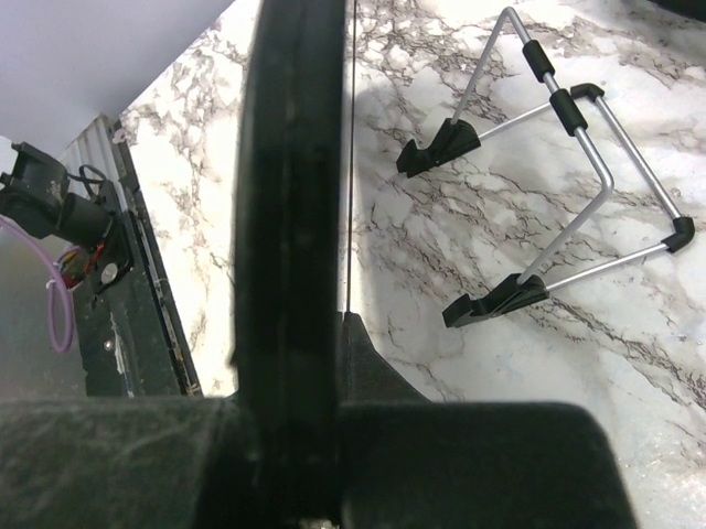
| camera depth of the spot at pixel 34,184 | 499 mm |
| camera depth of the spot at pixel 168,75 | 715 mm |
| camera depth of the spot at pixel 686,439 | 244 mm |
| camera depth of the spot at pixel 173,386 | 445 mm |
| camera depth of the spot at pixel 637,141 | 318 mm |
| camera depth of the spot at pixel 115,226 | 599 mm |
